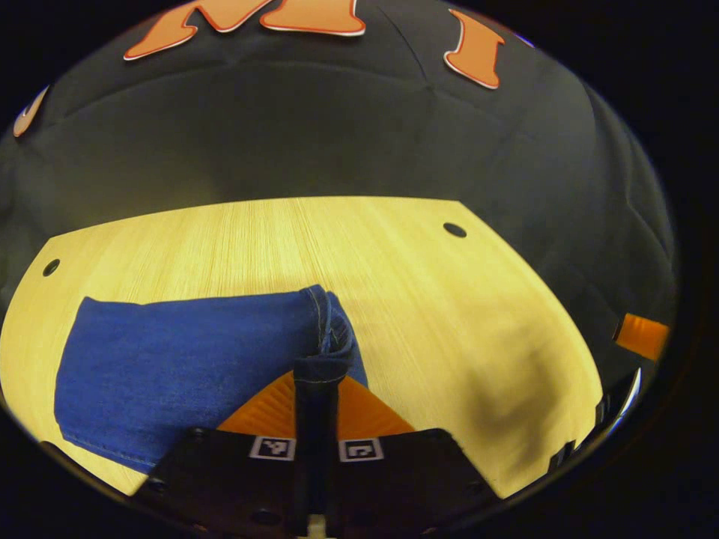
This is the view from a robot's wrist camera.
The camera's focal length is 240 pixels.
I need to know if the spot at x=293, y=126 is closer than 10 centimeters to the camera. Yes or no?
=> No
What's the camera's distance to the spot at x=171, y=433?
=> 9.5 centimeters
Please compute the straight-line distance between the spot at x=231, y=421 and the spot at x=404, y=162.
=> 42.1 centimeters
